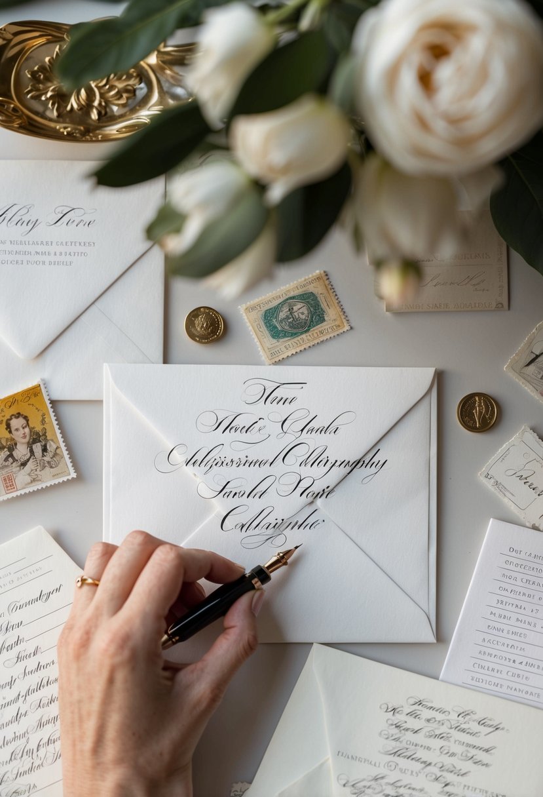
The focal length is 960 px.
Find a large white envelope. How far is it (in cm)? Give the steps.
Pixel: (288, 484)
Endpoints: (104, 398), (434, 556)
Span in pixels = √((434 - 104)² + (556 - 398)²) = 366 px
True span ≈ 20.6 cm
Depth = focal length × true span / span in pixels = 960 × 20.6 / 366 = 54.0 cm
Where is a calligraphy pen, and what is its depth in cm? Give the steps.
Pixel: (223, 600)
Endpoints: (161, 644), (298, 546)
Span in pixels = √((298 - 161)² + (644 - 546)²) = 168 px
True span ≈ 8.9 cm
Depth = focal length × true span / span in pixels = 960 × 8.9 / 168 = 50.9 cm
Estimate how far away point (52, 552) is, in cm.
54.0
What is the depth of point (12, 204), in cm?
54.1
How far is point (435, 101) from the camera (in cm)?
31.6
